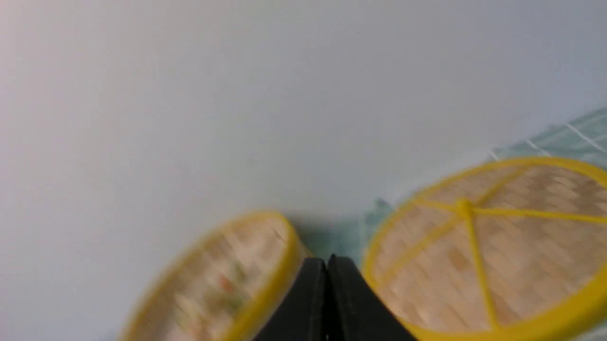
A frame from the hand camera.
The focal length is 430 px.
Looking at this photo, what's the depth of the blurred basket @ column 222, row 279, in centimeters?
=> Depth: 55.3 centimeters.
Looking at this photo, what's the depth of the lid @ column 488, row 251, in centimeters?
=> Depth: 38.3 centimeters.
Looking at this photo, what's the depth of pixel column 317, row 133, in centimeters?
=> Depth: 56.6 centimeters.
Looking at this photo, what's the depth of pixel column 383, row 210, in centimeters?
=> Depth: 58.7 centimeters.
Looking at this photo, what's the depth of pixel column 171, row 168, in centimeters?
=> Depth: 59.7 centimeters.
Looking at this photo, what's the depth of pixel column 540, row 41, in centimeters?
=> Depth: 50.3 centimeters.
